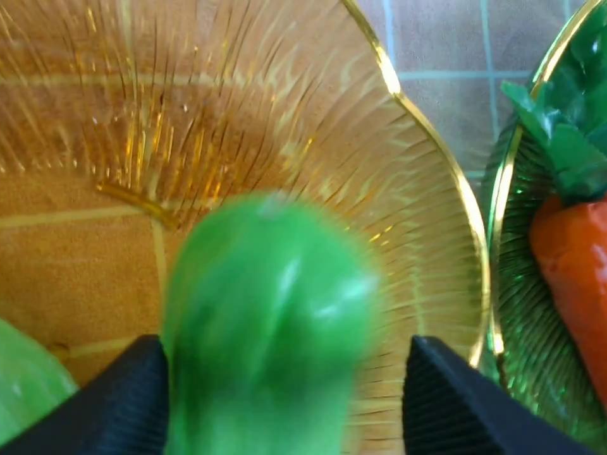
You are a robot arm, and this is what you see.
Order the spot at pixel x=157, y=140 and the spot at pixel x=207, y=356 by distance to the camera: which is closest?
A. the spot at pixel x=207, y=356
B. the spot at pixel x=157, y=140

A

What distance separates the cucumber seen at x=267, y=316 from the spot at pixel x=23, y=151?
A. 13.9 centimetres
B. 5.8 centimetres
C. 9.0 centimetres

C

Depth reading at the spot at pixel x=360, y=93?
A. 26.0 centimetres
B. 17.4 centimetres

B

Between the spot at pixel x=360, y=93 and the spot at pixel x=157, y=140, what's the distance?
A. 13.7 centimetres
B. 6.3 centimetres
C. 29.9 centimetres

B

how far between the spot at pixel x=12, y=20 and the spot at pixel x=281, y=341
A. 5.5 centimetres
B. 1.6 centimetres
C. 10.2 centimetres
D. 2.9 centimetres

C

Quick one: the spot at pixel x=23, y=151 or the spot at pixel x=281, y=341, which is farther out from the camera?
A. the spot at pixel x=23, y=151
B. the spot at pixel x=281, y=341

A

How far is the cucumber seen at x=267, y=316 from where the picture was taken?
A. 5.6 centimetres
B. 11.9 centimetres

B

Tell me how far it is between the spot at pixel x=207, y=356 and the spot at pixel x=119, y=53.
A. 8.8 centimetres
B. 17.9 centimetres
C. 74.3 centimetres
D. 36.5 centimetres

A

